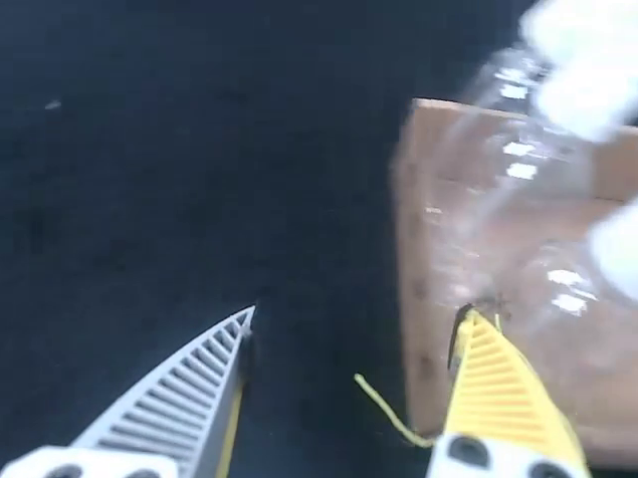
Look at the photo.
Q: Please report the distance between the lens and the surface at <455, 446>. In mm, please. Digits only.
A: 78
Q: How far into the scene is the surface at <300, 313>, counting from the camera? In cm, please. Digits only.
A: 22.2
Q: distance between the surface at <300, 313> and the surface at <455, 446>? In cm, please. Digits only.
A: 14.8
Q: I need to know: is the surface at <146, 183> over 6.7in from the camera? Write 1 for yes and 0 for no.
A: 1
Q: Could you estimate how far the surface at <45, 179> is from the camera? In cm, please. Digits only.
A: 24.1
